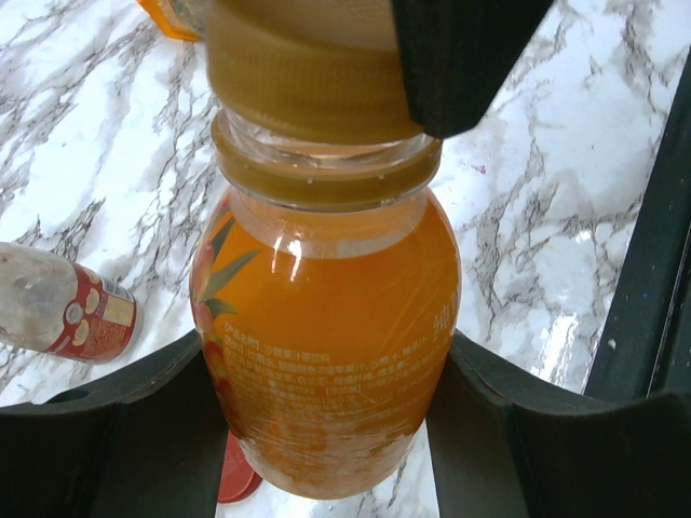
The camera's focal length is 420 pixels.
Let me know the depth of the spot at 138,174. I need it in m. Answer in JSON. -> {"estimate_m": 0.351}
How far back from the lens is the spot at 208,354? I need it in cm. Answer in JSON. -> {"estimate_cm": 8.9}
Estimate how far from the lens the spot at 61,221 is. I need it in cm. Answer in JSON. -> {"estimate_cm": 34.2}
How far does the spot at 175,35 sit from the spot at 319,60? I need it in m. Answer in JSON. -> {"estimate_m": 0.441}
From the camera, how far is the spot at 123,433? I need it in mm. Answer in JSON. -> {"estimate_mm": 69}
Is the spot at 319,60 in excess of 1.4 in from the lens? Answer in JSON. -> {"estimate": true}
